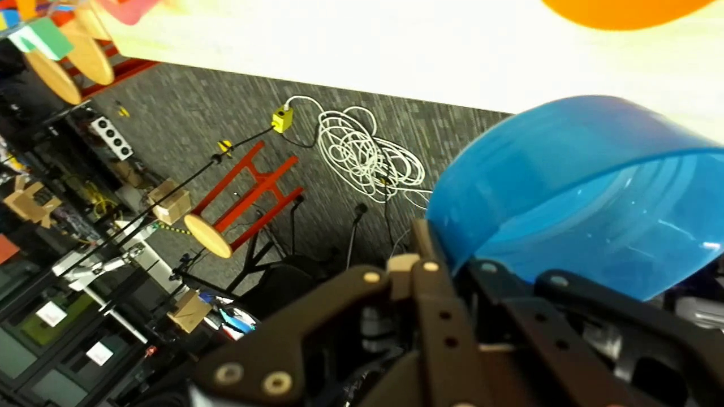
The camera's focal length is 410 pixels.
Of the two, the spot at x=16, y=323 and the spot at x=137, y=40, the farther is the spot at x=16, y=323.
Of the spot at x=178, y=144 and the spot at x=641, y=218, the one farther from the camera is the spot at x=178, y=144.
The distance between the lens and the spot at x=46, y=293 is 5.0 metres.
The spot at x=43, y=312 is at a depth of 5.0 metres.
